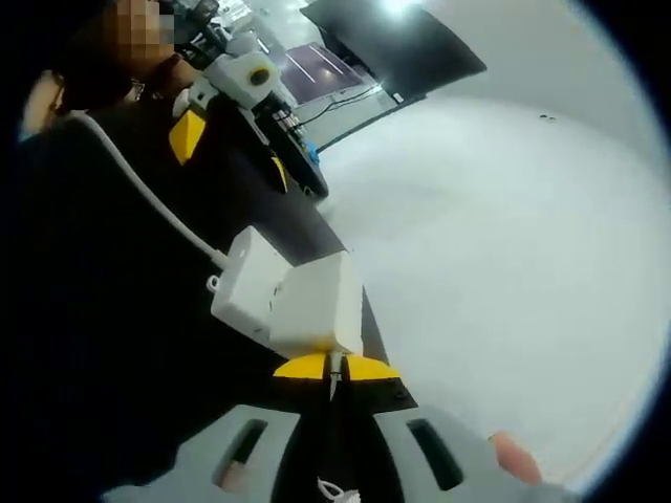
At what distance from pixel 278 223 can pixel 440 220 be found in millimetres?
632

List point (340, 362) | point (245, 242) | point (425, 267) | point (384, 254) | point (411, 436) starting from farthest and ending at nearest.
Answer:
point (384, 254) > point (425, 267) > point (245, 242) > point (340, 362) > point (411, 436)

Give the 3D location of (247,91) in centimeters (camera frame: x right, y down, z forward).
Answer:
(-10.0, -18.1, 18.4)

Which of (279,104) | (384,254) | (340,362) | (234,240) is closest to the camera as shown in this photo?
(340,362)

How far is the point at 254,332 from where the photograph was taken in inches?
6.14

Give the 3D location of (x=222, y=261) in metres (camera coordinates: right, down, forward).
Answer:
(-0.097, 0.007, 0.170)

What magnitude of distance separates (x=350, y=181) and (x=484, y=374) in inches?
50.13

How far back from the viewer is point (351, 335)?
121 millimetres

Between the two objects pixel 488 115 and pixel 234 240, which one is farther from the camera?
pixel 488 115

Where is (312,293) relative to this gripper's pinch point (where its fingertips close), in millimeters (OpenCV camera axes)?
(-27, -29, 12)

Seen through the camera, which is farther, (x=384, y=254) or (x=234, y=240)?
(x=384, y=254)

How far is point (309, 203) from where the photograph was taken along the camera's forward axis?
2.149 feet

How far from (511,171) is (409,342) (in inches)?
32.59

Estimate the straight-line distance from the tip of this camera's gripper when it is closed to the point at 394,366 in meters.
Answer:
0.469

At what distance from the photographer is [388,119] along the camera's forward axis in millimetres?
1975

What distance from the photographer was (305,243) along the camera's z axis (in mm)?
426

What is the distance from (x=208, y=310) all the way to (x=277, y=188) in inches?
6.48

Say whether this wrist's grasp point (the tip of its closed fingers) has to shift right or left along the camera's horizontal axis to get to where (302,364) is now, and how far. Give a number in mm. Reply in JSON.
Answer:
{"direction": "left", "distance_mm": 28}

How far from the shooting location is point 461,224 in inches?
26.93

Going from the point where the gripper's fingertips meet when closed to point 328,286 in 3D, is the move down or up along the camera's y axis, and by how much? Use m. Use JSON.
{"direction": "up", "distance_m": 0.035}

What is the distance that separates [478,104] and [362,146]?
115.5 centimetres

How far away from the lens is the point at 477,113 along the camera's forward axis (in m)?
1.175

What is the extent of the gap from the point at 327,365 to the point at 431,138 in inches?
60.43

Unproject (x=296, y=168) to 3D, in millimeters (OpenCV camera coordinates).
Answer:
(-252, -521, 1264)

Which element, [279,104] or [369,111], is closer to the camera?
[279,104]

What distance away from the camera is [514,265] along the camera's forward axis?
477 millimetres

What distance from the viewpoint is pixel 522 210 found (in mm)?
559
